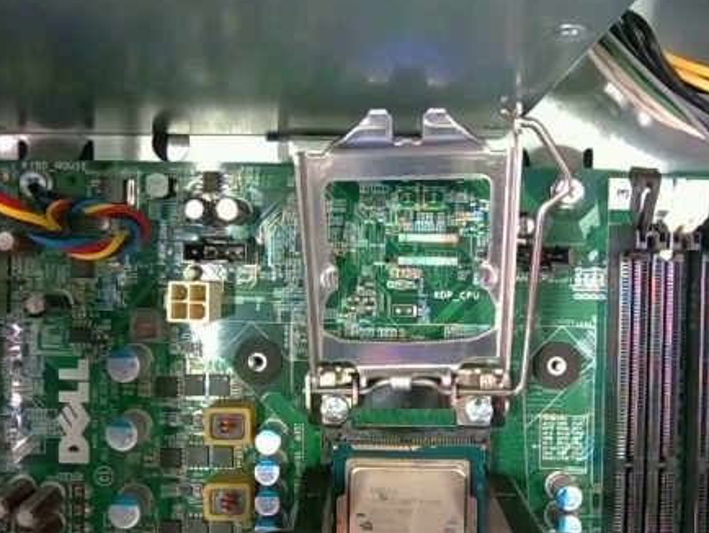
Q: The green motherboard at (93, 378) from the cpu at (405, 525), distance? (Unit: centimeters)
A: About 8.6cm apart.
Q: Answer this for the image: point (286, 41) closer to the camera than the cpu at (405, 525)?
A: yes
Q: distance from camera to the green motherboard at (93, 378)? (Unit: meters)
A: It's about 0.164m away.
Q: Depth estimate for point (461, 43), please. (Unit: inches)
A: Estimated at 4.0in.
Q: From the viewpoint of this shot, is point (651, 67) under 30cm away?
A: yes
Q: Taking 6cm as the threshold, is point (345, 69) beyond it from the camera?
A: yes
